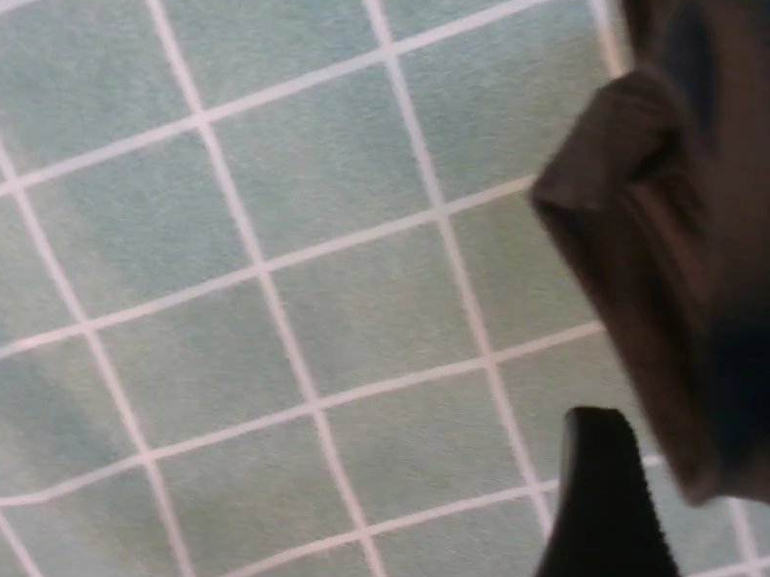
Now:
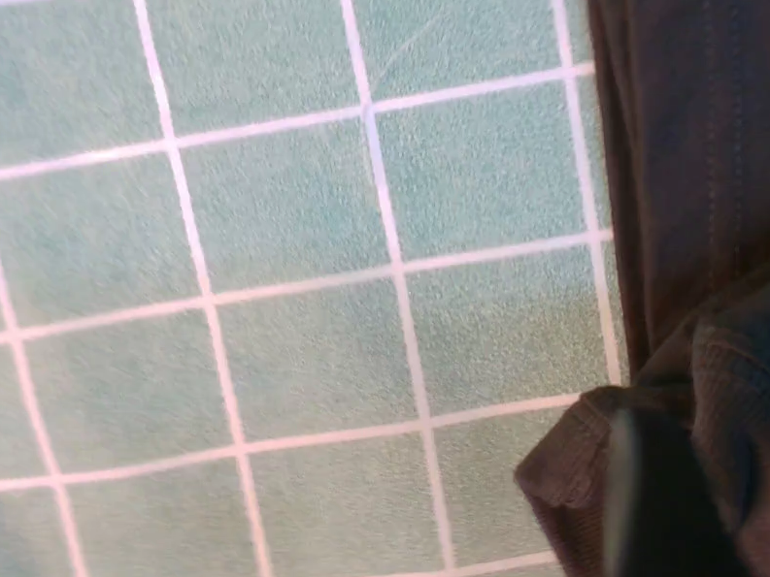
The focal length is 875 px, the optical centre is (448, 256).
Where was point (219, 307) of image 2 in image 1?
[213, 124]
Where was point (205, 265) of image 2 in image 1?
[191, 81]
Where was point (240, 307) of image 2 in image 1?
[234, 121]
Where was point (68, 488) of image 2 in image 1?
[99, 333]
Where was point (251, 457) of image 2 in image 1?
[273, 274]
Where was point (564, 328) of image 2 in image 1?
[569, 86]
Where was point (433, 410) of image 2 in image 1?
[447, 197]
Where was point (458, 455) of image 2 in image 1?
[479, 239]
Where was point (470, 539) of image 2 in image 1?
[503, 323]
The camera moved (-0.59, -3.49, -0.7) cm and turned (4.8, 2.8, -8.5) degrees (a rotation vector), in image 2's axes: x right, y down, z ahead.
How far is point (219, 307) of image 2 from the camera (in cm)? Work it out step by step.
Same point in image 1: (213, 124)
Lens distortion: small
Without the rotation = (213, 124) rotated by (-4.8, -2.8, 8.5) degrees = (186, 160)
Shift in y = 160 − 307 = -147 px
Pixels from centre = 160 − 256 = -96 px
Depth = (focal length × move down − pixels from centre × move ahead) / shift = (875 × (-3.49) − (-96) × (-0.7)) / (-147) = (-3053.75 − 67.2) / (-147) = -3120.95 / (-147) = 21.2 cm
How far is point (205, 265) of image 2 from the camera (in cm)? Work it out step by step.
Same point in image 1: (191, 81)
Lens distortion: small
Without the rotation = (191, 81) rotated by (-4.8, -2.8, 8.5) degrees = (172, 115)
Shift in y = 115 − 265 = -150 px
Pixels from centre = 115 − 256 = -141 px
Depth = (focal length × move down − pixels from centre × move ahead) / shift = (875 × (-3.49) − (-141) × (-0.7)) / (-150) = (-3053.75 − 98.7) / (-150) = -3152.45 / (-150) = 21.0 cm
